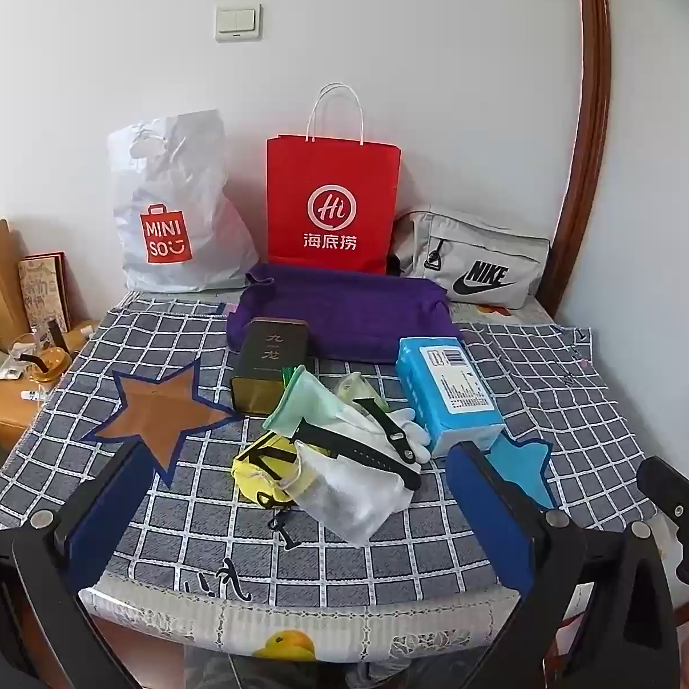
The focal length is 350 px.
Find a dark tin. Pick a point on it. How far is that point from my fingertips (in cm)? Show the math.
Where the fingertips would meet: at (300, 435), depth: about 13.1 cm
Dark tin: at (269, 360), depth: about 39.9 cm
Forward = object depth - fingertip depth = 39.9 - 13.1 = 26.8 cm
Right of the fingertips: about -3.6 cm
Down from the fingertips: about -1.6 cm
Total distance = sqrt(forward^2 + right^2 + down^2) = sqrt(26.8^2 + (-3.6)^2 + (-1.6)^2) = 27.1 cm
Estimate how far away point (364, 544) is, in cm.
29.1
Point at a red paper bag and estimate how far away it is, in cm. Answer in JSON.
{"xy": [333, 204], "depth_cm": 57.6}
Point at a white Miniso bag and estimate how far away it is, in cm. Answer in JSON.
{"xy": [174, 210], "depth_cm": 49.5}
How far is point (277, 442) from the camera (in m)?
0.361
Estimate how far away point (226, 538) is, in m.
0.288
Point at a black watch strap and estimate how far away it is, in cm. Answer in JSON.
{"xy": [352, 450], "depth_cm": 31.3}
